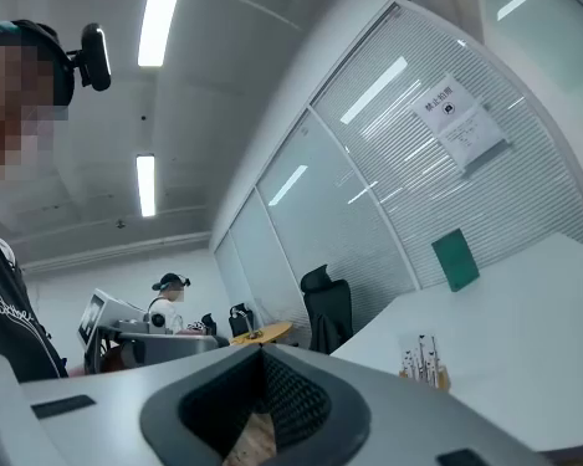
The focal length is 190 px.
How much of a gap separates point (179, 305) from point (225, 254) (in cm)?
138.6

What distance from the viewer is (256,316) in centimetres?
277.8

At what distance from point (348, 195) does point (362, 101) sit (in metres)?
0.699

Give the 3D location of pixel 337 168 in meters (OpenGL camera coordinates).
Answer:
(0.366, 0.510, -1.464)

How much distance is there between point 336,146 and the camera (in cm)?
143.7

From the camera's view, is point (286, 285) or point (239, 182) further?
point (239, 182)

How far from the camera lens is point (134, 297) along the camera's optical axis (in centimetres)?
268.2

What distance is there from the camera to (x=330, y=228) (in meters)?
1.591

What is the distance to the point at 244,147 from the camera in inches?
95.31

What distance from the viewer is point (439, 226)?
3.196 ft

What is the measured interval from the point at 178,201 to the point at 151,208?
1224 millimetres

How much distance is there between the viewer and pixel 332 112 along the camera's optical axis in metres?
1.404

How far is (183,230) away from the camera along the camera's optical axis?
3.710 meters

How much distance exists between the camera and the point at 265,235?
231.7cm

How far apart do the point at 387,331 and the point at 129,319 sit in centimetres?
90.6

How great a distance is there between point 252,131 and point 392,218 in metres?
1.945

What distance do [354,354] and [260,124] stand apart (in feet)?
7.825

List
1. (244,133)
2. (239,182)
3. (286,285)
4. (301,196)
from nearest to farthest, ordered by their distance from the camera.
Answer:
(301,196) < (286,285) < (244,133) < (239,182)

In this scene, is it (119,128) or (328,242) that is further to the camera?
(119,128)

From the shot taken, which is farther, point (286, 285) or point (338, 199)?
point (286, 285)

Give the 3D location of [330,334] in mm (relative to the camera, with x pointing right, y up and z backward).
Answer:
(275, -679, -1154)

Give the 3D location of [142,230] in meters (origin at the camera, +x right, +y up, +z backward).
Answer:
(-3.090, 0.126, -3.209)

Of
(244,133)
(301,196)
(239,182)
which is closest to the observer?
(301,196)
